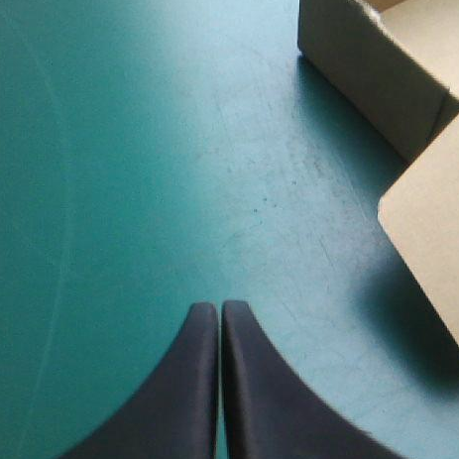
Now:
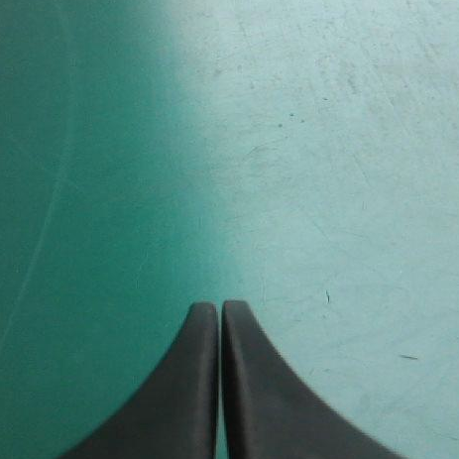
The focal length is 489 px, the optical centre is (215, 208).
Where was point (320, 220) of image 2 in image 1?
[291, 305]
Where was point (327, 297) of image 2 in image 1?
hidden
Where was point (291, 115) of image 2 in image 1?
[265, 200]
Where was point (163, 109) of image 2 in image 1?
[150, 196]
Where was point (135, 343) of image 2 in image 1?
hidden
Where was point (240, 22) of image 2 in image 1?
[217, 102]
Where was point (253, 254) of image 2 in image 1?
hidden
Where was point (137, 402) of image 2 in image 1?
on the gripper
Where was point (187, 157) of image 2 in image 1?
[175, 245]
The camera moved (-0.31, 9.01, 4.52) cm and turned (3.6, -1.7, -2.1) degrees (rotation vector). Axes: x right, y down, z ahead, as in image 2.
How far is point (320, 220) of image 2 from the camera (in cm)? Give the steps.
Same point in image 1: (291, 305)
Lens distortion: small
Without the rotation = (291, 305) rotated by (-3.6, 1.7, 2.1) degrees = (303, 341)
Disparity in y = 341 - 220 = 121 px
Pixels from centre = 341 - 208 = 133 px
Depth = (focal length × move down - pixels from centre × move ahead) / disparity = (489 × 9.01 - 133 × 4.52) / 121 = (4405.89 - 601.16) / 121 = 3804.73 / 121 = 31.4 cm
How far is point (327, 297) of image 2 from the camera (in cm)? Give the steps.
Same point in image 1: hidden, so can't triangulate
Estimated depth ≈ 28.8 cm
